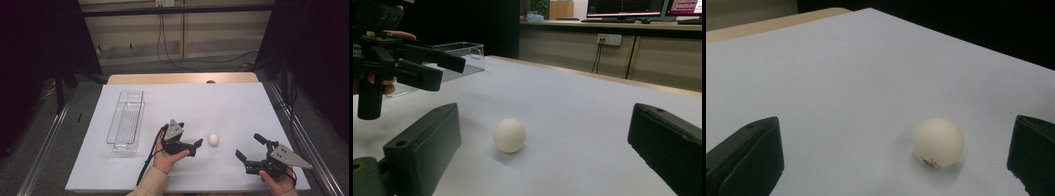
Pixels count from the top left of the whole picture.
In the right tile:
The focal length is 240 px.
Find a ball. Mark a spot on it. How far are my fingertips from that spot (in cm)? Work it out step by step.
Where the fingertips would meet: pixel (891, 126), depth ≈ 11.4 cm
Ball: pixel (937, 142), depth ≈ 17.4 cm
Ahead = object depth - fingertip depth = 17.4 - 11.4 = 6.0 cm
Right of the fingertips ≈ 3.9 cm
Down from the fingertips ≈ 1.6 cm
Distance = √(ahead² + right² + down²) = √(6.0² + 3.9² + 1.6²) = 7.3 cm
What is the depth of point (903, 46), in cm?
38.5
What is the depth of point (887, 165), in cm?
19.4
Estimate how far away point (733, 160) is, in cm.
6.2
